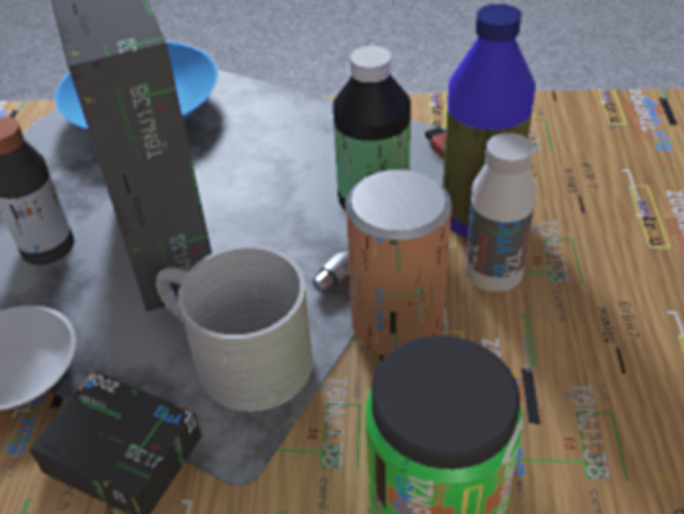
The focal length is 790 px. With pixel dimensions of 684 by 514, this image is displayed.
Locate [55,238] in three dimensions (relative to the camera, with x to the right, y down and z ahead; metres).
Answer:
(-0.235, -0.015, 0.634)

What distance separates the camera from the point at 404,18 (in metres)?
2.82

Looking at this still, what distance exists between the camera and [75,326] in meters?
0.60

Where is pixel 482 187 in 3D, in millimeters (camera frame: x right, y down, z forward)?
(97, -48, 553)

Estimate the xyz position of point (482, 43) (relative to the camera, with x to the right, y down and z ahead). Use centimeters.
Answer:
(9.6, -14.7, 54.8)

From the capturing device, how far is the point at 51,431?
494mm

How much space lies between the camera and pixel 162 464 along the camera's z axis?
0.48m

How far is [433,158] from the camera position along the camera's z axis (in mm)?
722

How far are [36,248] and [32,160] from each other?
0.08 m

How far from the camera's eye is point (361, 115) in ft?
1.97

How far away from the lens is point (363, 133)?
1.986 feet

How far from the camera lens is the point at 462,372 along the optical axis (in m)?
0.41

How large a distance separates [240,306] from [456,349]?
0.21 m

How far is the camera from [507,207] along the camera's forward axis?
548mm
